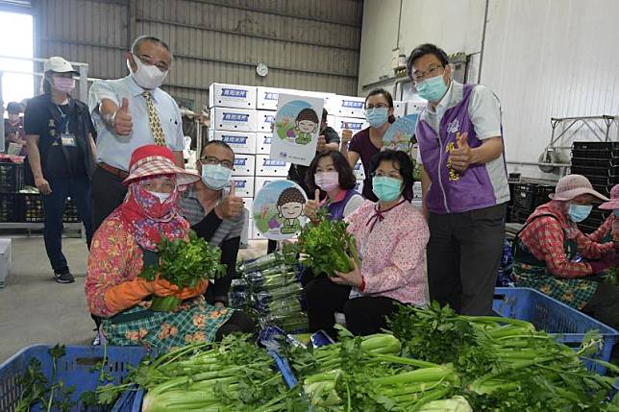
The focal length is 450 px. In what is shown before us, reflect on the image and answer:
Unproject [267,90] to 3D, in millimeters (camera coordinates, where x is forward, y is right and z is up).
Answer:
(6820, -639, 1764)

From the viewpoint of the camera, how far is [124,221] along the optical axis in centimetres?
204

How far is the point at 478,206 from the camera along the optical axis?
246 cm

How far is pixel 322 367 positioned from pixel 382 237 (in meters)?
1.27

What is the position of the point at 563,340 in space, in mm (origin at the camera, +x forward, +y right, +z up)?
(2105, 1200, -635)

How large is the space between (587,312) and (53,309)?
424 centimetres

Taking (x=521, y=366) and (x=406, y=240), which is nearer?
(x=521, y=366)

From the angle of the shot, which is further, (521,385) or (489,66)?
(489,66)

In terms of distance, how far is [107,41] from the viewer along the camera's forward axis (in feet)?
41.2

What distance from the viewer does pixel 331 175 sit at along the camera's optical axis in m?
3.25

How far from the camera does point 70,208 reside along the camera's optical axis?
695 centimetres

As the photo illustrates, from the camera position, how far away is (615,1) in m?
5.87

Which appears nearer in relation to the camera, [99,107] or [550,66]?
[99,107]

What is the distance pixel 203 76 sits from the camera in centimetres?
1335

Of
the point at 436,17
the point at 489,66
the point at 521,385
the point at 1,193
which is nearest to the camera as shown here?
the point at 521,385

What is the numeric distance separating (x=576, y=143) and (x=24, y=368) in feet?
19.3

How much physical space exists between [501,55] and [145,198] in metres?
8.11

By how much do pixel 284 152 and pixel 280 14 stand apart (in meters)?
11.1

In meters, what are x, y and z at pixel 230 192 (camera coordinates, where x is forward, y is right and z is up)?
(2.83, -0.50, 0.09)

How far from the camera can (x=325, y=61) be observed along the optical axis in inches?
564

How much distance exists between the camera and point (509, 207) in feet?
21.0

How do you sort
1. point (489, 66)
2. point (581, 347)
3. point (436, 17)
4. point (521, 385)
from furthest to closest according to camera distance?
point (436, 17) > point (489, 66) > point (581, 347) > point (521, 385)

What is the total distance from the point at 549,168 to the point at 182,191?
6.22m
